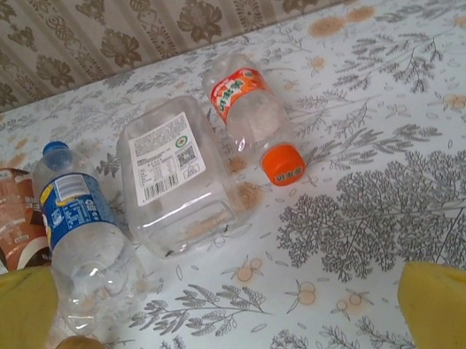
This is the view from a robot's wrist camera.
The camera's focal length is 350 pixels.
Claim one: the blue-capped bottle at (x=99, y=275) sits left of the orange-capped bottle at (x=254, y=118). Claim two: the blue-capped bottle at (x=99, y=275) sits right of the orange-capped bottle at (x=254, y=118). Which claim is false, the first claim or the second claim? The second claim
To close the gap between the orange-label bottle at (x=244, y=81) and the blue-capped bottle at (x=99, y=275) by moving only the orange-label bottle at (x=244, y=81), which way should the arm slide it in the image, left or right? Left
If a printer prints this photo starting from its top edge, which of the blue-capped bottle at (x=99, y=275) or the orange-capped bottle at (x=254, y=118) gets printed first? The orange-capped bottle
